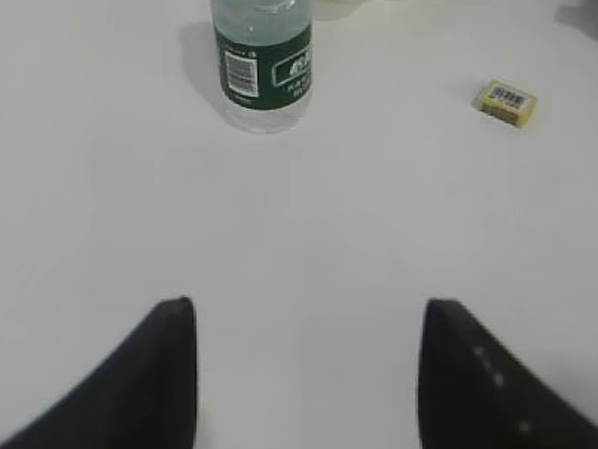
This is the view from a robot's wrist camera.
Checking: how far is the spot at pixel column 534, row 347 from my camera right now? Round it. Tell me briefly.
0.38 m or so.
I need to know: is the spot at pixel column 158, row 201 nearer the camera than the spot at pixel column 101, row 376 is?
no
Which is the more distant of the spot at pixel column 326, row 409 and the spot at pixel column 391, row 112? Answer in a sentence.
The spot at pixel column 391, row 112 is farther.
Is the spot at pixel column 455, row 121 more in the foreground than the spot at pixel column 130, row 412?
no
